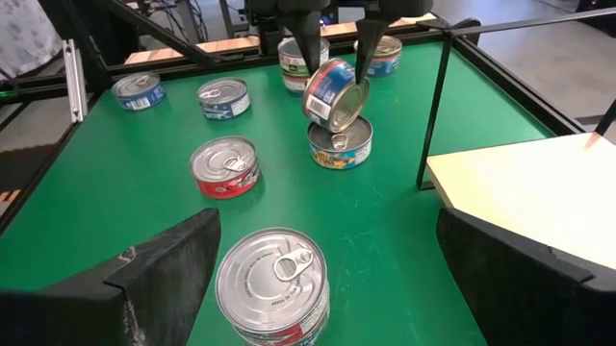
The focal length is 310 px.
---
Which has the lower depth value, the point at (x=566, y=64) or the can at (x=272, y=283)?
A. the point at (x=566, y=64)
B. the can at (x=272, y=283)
B
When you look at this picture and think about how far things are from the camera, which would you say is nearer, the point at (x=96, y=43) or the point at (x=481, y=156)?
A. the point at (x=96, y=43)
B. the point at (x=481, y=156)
B
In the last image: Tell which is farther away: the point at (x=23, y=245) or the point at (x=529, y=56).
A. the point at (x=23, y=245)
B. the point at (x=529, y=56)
B
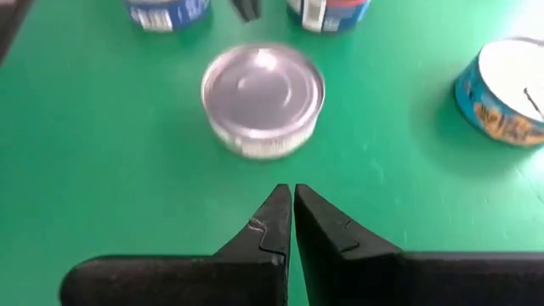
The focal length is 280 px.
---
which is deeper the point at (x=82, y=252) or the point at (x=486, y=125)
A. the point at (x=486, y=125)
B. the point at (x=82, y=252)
A
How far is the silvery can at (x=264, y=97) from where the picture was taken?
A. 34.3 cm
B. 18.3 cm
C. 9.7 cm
B
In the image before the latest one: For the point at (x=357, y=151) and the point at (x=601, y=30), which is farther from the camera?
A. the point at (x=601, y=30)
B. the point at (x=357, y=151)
A
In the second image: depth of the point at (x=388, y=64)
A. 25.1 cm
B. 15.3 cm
A
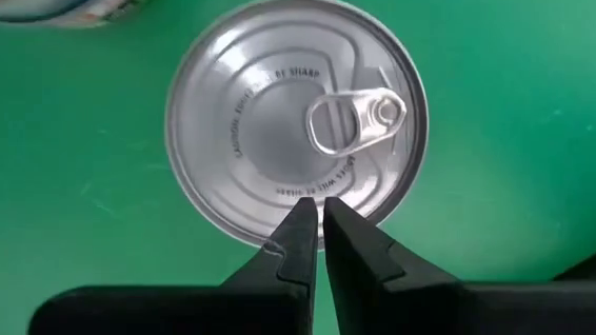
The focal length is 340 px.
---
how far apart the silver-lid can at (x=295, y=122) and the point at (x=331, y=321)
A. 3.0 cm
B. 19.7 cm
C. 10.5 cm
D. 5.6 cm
C
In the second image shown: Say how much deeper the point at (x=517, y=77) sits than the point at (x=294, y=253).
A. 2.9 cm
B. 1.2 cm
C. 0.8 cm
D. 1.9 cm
A
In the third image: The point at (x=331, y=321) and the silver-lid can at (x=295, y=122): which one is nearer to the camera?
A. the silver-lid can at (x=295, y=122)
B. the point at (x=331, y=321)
A
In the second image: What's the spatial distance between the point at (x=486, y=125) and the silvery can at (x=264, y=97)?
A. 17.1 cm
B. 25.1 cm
A
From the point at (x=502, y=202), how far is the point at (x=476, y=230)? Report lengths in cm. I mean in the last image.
1.7 cm
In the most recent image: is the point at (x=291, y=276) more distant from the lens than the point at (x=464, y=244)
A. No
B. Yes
A
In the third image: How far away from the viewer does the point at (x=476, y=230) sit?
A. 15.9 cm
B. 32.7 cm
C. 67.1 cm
A
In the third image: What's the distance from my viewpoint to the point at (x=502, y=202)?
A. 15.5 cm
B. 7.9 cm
A
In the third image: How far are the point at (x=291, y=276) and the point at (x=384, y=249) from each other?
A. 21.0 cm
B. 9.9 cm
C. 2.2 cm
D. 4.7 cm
C
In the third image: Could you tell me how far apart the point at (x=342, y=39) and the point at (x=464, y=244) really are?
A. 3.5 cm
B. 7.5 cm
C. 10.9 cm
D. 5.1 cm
C
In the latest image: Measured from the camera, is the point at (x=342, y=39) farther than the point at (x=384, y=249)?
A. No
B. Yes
B
